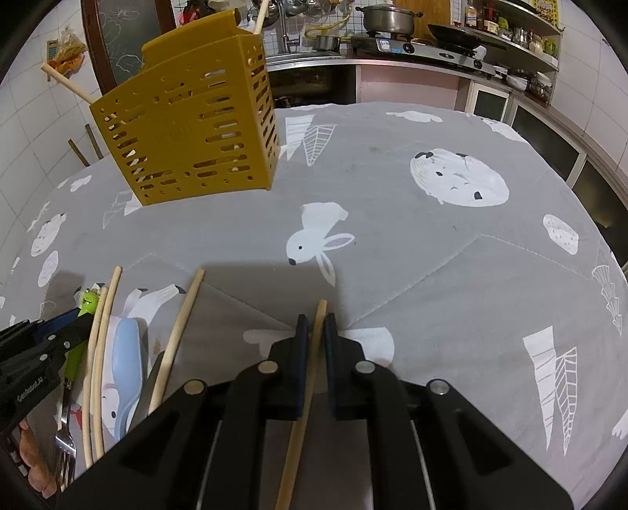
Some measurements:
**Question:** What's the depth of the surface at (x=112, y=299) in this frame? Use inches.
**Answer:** roughly 5.4 in

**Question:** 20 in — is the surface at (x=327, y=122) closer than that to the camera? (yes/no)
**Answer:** yes

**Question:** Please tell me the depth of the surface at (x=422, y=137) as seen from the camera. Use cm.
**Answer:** roughly 23.1 cm

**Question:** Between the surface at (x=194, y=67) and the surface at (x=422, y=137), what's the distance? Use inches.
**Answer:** roughly 9.4 in

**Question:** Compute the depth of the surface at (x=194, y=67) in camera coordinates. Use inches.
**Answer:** roughly 4.3 in

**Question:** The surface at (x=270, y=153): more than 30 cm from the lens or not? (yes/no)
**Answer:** no

